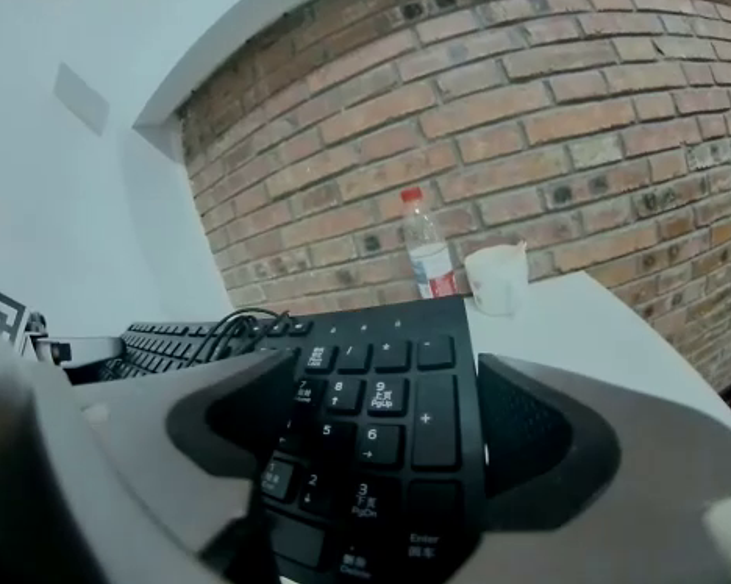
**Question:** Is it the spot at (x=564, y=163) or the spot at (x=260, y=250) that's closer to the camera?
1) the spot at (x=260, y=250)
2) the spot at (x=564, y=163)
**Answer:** 2)

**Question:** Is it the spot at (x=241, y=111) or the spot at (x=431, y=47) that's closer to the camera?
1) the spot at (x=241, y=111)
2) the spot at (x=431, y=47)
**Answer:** 2)

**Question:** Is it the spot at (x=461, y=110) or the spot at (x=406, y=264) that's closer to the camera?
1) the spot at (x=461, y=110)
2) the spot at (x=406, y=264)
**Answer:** 1)

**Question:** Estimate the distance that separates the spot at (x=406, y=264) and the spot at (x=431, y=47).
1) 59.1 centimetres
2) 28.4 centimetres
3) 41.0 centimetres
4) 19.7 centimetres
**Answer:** 3)

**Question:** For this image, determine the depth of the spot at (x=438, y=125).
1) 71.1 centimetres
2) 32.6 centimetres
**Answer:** 2)

